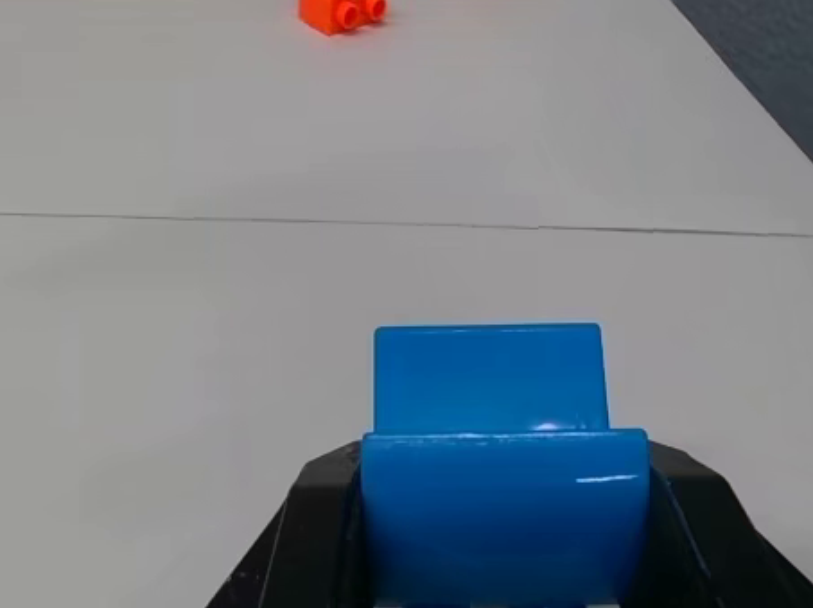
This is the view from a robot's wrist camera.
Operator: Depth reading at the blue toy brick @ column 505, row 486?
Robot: The depth of the blue toy brick @ column 505, row 486 is 3.0 inches.
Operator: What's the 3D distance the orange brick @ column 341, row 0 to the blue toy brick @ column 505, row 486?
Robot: distance from the orange brick @ column 341, row 0 to the blue toy brick @ column 505, row 486 is roughly 12.1 inches
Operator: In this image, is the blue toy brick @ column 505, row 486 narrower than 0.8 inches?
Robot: no
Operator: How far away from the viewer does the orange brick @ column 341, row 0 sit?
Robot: The orange brick @ column 341, row 0 appears at a camera distance of 12.4 inches.
